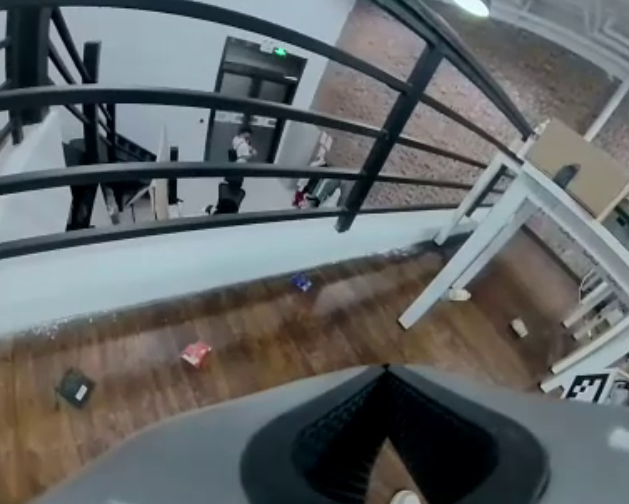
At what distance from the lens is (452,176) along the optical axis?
341.2cm

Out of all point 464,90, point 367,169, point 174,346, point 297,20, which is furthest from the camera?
point 297,20

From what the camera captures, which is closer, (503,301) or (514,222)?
(514,222)

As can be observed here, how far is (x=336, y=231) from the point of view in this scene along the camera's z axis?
3.681ft

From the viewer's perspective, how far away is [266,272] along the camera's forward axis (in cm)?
96.0

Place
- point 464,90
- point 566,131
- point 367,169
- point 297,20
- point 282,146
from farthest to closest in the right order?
point 282,146 → point 297,20 → point 464,90 → point 367,169 → point 566,131

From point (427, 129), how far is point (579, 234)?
401.4 cm

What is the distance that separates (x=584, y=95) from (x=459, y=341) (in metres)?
3.472

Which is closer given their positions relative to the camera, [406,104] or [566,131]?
[566,131]

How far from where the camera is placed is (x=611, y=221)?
408mm

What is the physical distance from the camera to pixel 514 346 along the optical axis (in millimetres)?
1047

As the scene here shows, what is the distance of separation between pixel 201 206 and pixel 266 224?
434.2 centimetres

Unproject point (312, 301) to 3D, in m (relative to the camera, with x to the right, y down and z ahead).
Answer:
(-0.009, 0.185, 0.950)

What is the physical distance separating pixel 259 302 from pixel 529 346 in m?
1.483

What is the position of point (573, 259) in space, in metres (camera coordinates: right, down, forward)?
(3.180, 0.120, 2.089)

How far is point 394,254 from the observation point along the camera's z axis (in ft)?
4.367

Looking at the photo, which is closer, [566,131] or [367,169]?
[566,131]

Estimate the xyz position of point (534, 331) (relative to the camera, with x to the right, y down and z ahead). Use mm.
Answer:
(1390, 544, 1186)

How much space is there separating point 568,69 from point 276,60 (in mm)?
5396

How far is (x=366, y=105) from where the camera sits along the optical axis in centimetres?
463.4

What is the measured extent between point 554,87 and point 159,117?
21.444 ft

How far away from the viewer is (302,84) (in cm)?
549.4

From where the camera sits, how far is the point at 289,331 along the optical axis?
32.80 inches
